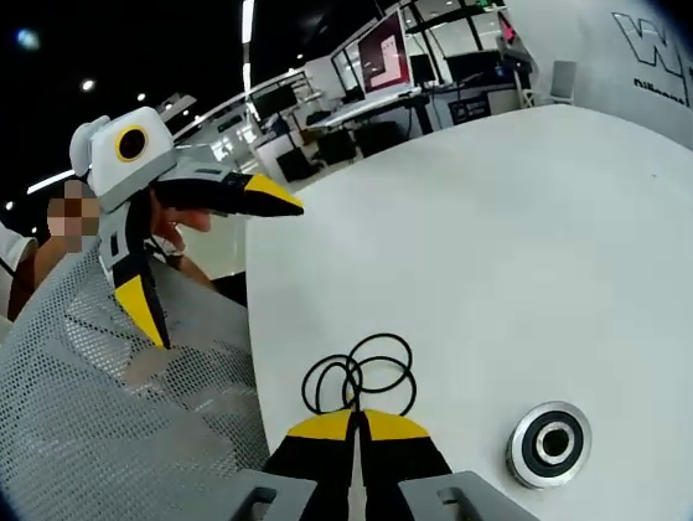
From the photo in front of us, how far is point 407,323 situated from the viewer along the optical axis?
0.566 feet

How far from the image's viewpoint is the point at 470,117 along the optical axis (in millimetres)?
1705

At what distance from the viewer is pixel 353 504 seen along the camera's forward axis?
8.9 cm

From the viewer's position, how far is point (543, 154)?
30.7 centimetres

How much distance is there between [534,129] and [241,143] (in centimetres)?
516.2

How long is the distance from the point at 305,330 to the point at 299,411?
2.74 inches

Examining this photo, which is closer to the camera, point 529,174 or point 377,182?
point 529,174

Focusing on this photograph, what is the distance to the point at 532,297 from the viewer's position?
0.475 feet

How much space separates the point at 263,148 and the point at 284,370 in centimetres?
371.0

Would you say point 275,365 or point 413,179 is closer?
point 275,365

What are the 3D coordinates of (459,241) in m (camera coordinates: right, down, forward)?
(0.100, -0.018, 0.219)

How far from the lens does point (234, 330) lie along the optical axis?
23.9 centimetres

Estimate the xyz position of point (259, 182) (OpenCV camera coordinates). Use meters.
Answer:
(-0.064, -0.058, 0.182)

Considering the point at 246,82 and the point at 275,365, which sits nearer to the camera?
the point at 275,365

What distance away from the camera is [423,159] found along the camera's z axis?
0.425m

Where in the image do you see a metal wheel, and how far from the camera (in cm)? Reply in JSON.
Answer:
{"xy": [551, 443], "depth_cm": 6.4}

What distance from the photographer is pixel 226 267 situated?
2234 millimetres

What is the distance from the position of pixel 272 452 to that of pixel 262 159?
376.4 centimetres
